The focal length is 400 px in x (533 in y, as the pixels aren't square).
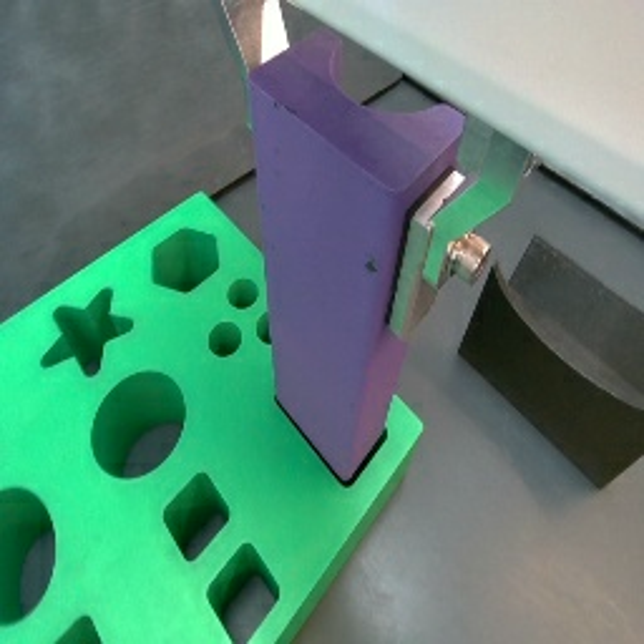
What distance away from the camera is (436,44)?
6.6 centimetres

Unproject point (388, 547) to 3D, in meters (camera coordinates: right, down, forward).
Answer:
(0.046, 0.103, 0.242)

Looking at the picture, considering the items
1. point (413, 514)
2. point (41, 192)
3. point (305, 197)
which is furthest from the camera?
point (41, 192)

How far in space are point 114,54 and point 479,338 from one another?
342 millimetres

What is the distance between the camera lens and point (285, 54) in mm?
127

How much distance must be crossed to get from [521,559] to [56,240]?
39.3 cm

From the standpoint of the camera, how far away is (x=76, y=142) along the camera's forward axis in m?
0.323

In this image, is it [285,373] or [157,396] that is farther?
[157,396]

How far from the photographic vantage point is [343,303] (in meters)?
0.135

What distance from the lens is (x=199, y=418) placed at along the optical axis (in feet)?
0.739

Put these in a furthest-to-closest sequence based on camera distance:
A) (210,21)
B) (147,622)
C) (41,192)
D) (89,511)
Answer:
(210,21), (41,192), (89,511), (147,622)

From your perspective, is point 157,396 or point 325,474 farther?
point 157,396

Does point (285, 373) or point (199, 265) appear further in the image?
point (199, 265)

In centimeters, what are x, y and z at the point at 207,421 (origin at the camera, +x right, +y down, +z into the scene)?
(-6.1, 4.1, 22.4)

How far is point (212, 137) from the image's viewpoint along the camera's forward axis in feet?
1.379

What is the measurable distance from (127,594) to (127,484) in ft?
0.136

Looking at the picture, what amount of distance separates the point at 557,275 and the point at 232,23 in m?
0.311

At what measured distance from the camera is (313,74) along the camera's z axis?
0.122 meters

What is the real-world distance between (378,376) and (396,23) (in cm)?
10.8

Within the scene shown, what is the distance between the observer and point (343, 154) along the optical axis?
10.5 centimetres

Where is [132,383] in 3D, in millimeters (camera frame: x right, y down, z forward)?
(-112, 27, 241)

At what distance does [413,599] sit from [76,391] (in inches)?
8.61

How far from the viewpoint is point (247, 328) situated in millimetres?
257
